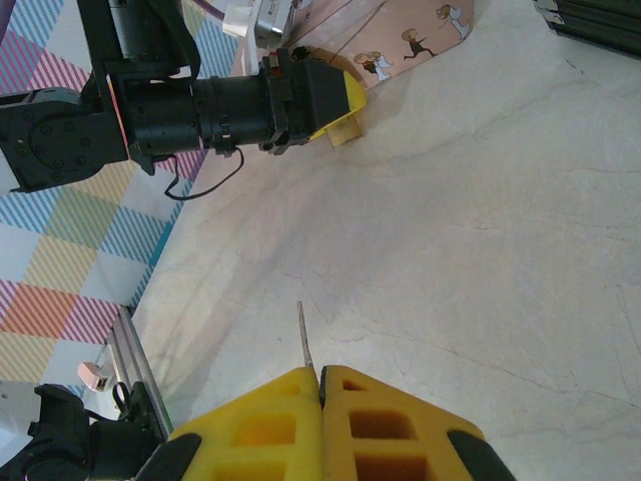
Q: What's the camera depth reading for point (x=72, y=200)? Give it in cm. Tell me briefly.
A: That's 63.5cm.
Q: farther from camera: point (x=480, y=39) than point (x=377, y=79)? Return a boolean.
A: False
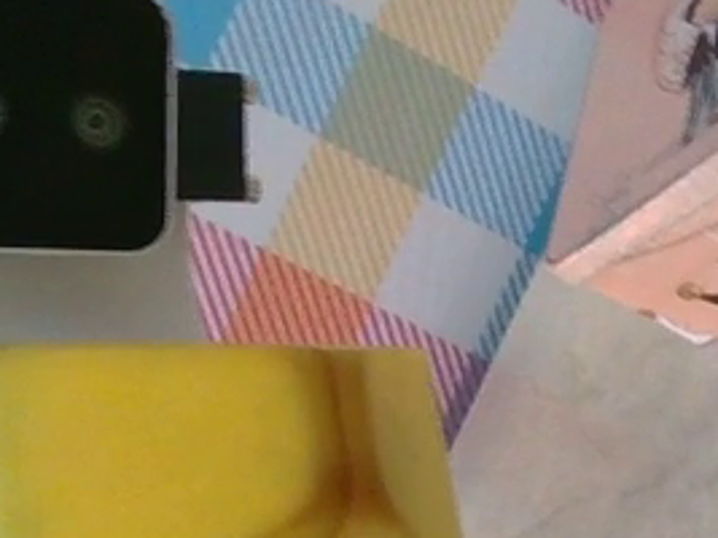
Q: What's the camera depth reading for point (x=364, y=410)? Give it in cm. Tell me briefly.
A: That's 8.8cm.
Q: farther from camera: point (x=633, y=122) than point (x=106, y=135)? Return a boolean.
A: True
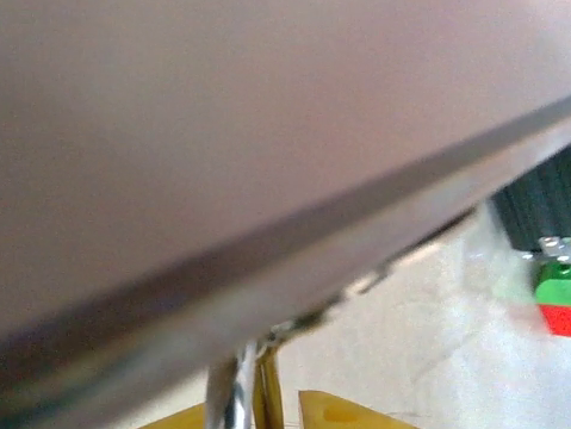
Q: What's the camera depth reading for point (x=413, y=359)? Give it in cm. Tell me briefly.
A: That's 23.3cm.
Q: farther from camera: point (x=354, y=361) than point (x=470, y=350)? Return a boolean.
A: False
